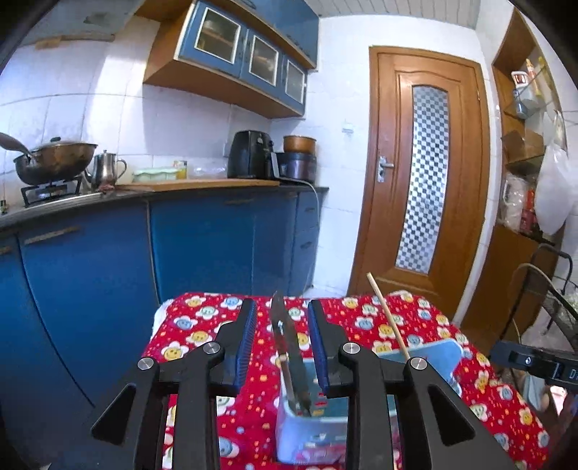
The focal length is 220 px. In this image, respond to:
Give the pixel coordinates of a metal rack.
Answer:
(553, 289)

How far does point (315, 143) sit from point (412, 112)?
738 mm

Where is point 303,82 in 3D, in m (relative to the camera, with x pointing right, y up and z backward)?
(0.144, 1.219, -1.315)

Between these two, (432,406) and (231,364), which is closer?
(432,406)

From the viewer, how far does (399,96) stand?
108.8 cm

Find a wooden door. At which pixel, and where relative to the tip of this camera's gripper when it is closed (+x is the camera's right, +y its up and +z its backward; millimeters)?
(426, 188), offset (911, 412, -1050)

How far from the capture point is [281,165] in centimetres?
136.5

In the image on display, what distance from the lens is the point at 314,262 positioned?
1.666 meters

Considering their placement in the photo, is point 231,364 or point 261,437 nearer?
point 231,364

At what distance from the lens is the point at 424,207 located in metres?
1.218

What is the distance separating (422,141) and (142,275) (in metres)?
1.599

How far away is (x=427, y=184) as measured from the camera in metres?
1.172

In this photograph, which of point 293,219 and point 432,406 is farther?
point 293,219

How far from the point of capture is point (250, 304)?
0.121m

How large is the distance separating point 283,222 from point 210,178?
425 mm

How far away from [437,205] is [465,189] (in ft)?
0.767

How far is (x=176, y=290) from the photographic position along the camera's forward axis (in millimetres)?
645

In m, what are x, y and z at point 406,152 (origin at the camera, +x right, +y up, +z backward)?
(0.789, 0.609, -1.185)

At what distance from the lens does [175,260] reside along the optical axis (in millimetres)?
619

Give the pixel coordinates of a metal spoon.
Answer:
(289, 347)
